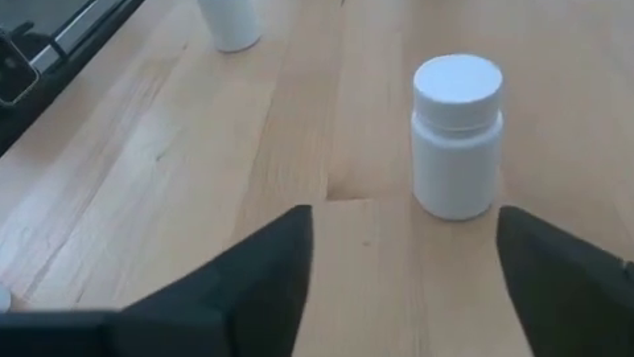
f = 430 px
Q: Horizontally speaking, does the bottle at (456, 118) need to move left or right to be in the middle of the image?
A: Left
Q: Is the gripper located right or left of the cap at (456, 78) in the camera view?
A: Left
Q: gripper goes 10 cm forward, fingertips short of the bottle?
A: No
